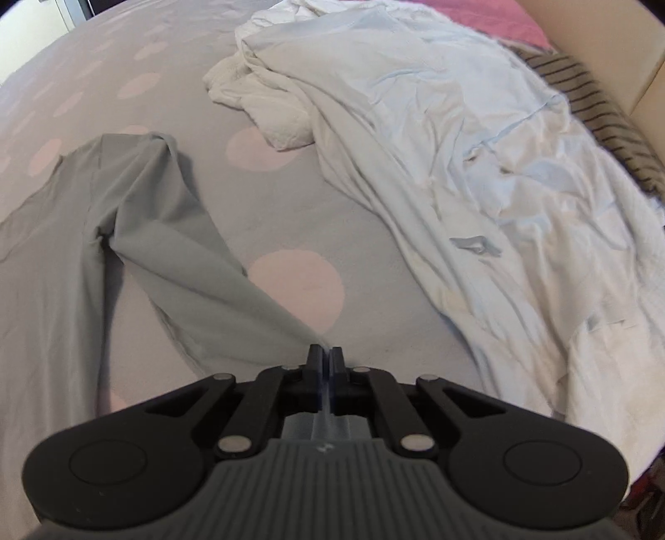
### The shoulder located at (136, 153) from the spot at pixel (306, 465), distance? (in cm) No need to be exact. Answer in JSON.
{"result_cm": 32}

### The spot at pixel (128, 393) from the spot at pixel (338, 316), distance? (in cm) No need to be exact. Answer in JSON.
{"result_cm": 17}

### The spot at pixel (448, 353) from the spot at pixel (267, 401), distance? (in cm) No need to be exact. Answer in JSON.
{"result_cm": 16}

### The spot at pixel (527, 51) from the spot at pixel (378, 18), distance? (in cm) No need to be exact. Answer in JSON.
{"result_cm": 17}

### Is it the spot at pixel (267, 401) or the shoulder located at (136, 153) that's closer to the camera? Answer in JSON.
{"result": "spot at pixel (267, 401)"}

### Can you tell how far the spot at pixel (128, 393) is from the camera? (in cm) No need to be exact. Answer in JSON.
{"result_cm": 19}

